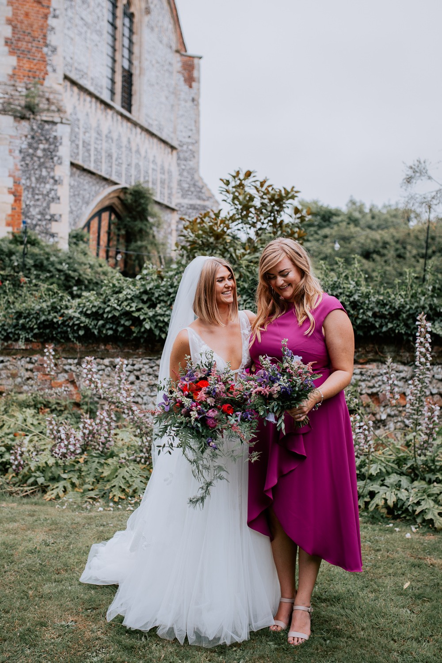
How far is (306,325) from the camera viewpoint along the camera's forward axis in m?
2.96

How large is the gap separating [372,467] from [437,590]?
1.72 meters

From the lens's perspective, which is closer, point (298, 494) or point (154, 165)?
point (298, 494)

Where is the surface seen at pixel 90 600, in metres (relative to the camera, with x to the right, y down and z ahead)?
(-0.83, 1.70, 3.32)

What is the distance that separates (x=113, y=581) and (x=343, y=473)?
5.82 ft

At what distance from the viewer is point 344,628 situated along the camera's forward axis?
3025 mm

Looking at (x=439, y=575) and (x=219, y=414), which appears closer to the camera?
(x=219, y=414)

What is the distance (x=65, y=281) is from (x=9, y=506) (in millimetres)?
7559

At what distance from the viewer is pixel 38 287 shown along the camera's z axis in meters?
10.9

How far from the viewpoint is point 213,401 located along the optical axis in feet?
8.71

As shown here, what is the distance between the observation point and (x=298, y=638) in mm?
2828

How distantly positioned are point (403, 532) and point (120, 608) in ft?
8.98

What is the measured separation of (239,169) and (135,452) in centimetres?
417

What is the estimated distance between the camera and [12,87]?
12.5 metres

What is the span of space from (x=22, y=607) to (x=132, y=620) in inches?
31.1

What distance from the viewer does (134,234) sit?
17.7 meters

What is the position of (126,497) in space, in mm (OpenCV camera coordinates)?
(-1009, 1769, 5602)

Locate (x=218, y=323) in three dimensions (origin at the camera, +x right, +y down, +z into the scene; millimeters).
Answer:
(-18, -51, 3246)

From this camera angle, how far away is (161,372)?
3.49 metres

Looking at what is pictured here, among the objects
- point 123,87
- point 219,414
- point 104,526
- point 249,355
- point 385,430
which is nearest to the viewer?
point 219,414

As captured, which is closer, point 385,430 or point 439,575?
point 439,575

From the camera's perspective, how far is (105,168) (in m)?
15.8

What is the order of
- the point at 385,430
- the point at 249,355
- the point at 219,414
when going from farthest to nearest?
1. the point at 385,430
2. the point at 249,355
3. the point at 219,414
